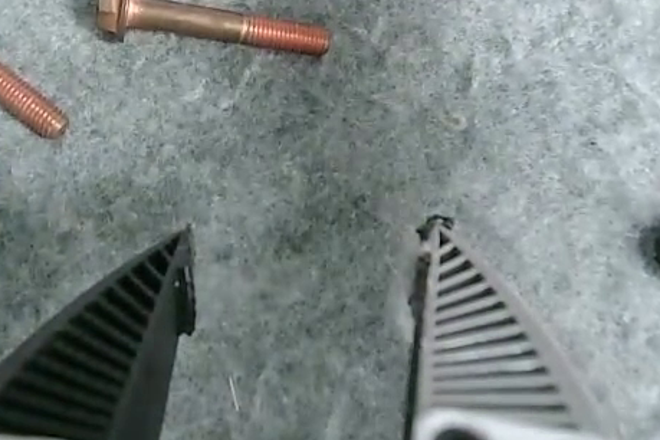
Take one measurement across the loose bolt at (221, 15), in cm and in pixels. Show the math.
Actual size ≈ 7.0 cm
Edge pixels: (98, 4), (317, 25)
Size in pixels = √((317 - 98)² + (25 - 4)²) = 220 px
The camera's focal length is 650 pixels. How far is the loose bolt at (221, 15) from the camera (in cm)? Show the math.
Distance from the camera = focal length × actual size / size in pixels = 650 × 7.0 / 220 = 20.7 cm
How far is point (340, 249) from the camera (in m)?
0.197
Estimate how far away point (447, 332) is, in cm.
9.6
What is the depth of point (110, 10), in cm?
19.8
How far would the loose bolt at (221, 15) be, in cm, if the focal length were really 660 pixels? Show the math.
Distance from the camera = focal length × actual size / size in pixels = 660 × 7.0 / 220 = 21.0 cm
